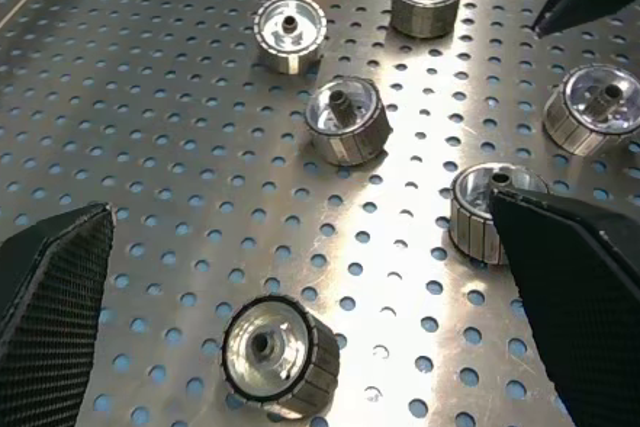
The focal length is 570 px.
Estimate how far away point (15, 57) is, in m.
0.337
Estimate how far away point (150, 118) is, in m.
0.295
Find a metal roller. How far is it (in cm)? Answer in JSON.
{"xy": [279, 349], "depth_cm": 18.7}
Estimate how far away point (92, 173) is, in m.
0.275
